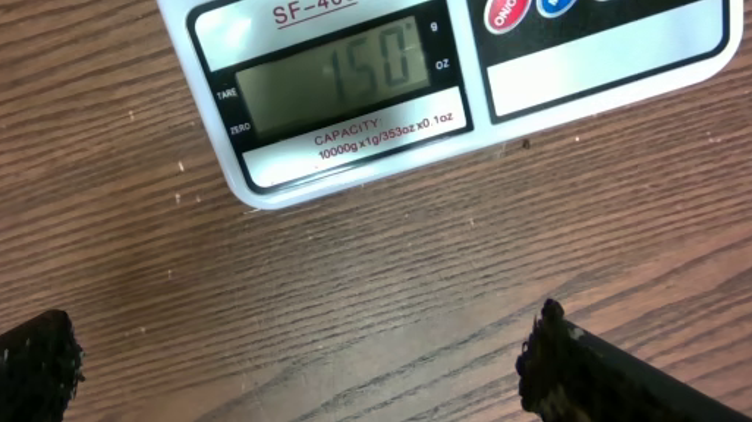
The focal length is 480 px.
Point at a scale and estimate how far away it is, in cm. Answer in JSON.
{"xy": [399, 35], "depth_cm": 13.0}
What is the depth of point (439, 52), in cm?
13.2
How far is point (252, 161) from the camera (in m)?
0.141
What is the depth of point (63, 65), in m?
0.151
